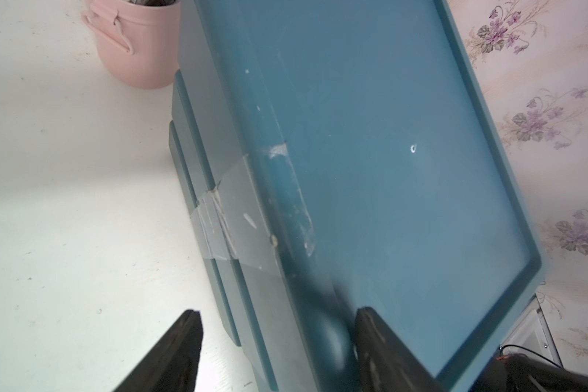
(1) fingertips—the pink cup distance, in centimetres? Reply in plain English.
Solution: It measures 24.7 centimeters.
